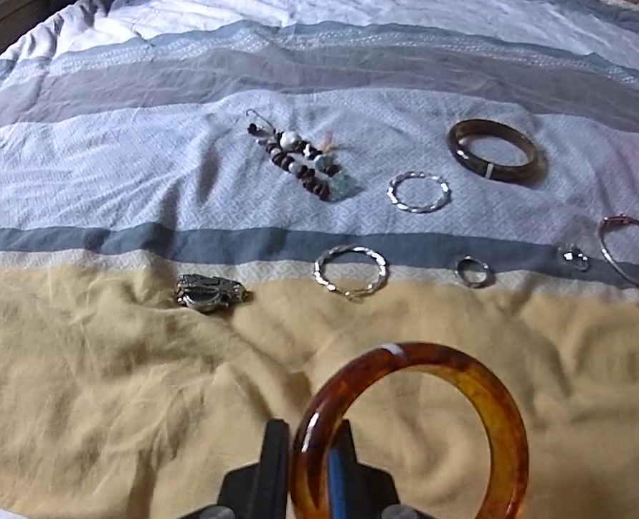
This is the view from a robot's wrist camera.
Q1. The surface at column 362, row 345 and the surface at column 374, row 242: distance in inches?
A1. 2.8 in.

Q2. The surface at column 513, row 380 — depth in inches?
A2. 7.4 in.

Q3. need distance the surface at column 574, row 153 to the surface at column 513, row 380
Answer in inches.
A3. 9.3 in.

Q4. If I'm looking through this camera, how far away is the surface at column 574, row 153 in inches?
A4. 12.7 in.

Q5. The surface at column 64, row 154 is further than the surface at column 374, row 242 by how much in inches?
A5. 4.0 in.

